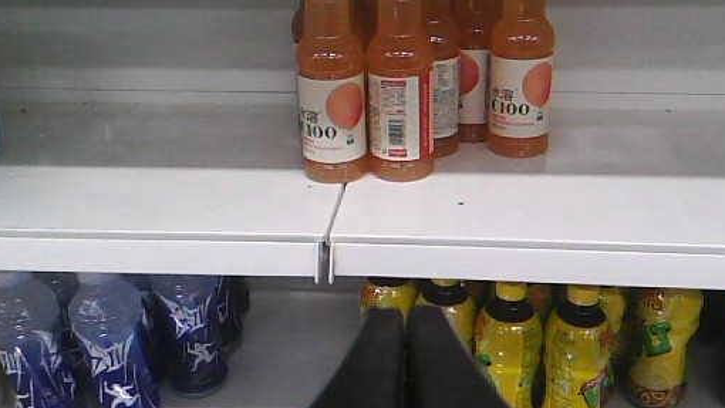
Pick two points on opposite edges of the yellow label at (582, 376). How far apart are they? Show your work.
True size ≈ 5.3 cm
Edge pixels: (547, 373), (602, 379)
Size in the image = √((602 − 547)² + (379 − 373)²) = 55 px
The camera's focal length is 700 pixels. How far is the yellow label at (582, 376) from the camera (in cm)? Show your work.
Depth = focal length × true size / size in the image = 700 × 5.3 / 55 = 67.5 cm
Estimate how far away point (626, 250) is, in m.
0.56
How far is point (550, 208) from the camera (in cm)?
62.2
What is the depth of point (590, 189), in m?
0.66
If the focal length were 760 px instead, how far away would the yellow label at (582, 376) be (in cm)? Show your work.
Depth = focal length × true size / size in the image = 760 × 5.3 / 55 = 73.2 cm
